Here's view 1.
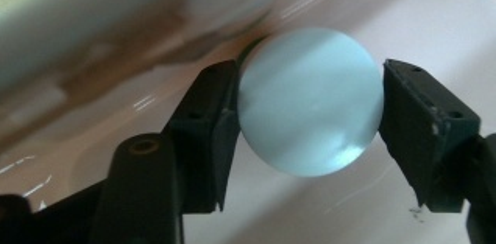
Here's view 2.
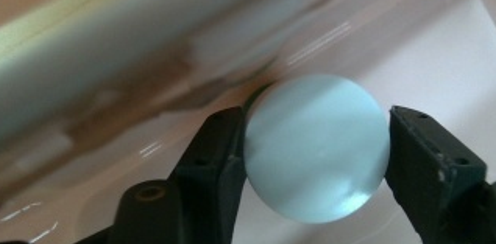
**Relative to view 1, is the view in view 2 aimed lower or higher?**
Higher.

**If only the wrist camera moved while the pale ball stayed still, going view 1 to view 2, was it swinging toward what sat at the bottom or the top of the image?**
The top.

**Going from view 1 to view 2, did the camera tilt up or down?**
Up.

